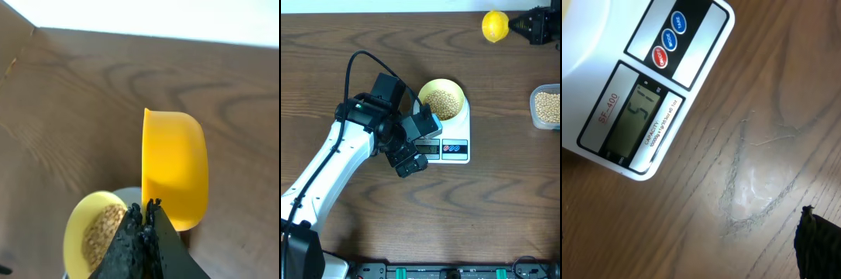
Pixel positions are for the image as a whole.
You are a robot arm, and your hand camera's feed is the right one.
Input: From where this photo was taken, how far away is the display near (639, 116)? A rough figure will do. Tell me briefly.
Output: It's about 19 cm away.
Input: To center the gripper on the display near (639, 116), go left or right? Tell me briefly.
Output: Pretty sure it's left.
